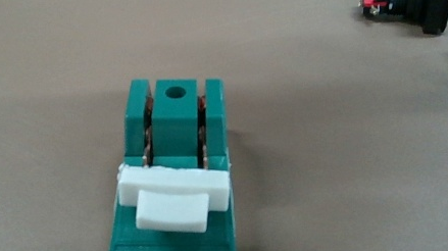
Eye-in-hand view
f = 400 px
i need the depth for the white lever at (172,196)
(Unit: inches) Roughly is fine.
5 inches
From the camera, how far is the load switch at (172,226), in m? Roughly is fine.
0.13 metres
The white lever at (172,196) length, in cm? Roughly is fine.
4 centimetres
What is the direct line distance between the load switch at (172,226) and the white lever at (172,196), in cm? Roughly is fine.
1 centimetre
